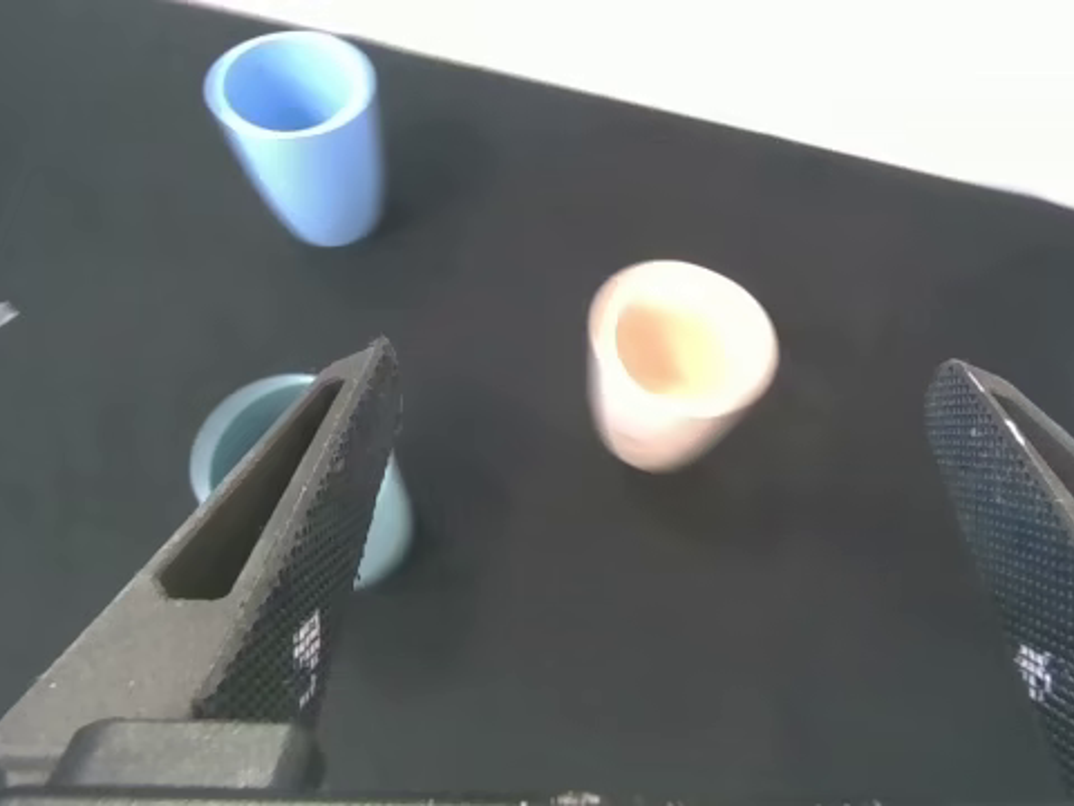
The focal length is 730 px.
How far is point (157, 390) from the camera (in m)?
0.395
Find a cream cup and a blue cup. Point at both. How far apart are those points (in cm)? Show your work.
Cream cup: at (681, 357), depth ≈ 38.6 cm
Blue cup: at (296, 135), depth ≈ 35.5 cm
Gap across the image ≈ 21.9 cm
Depth gap = 38.6 - 35.5 = 3.1 cm
Straight-line distance = sqrt(gap across the image^2 + depth gap^2) = sqrt(21.9^2 + 3.1^2) = 22.1 cm
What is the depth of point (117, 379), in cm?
39.6
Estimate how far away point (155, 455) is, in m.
0.379
